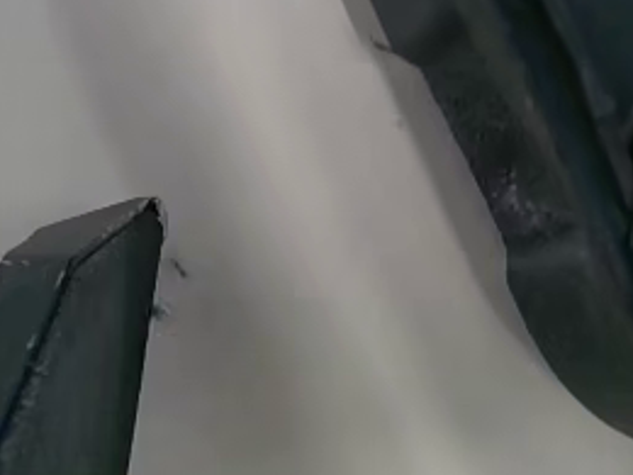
depth to the point at (239, 356)	11.1 centimeters.
camera distance the point at (71, 79) minus the point at (40, 264)	3.0 centimeters.
nearer to lens (the point at (307, 286) / the point at (62, 254))	The point at (62, 254).
true distance the point at (40, 264) to the point at (62, 254)	0.2 centimeters.
the point at (239, 356) distance from the point at (225, 115)	2.9 centimeters.
the point at (225, 115) depth estimate	11.5 centimeters.
the point at (522, 303) depth (from camera)	11.6 centimeters.
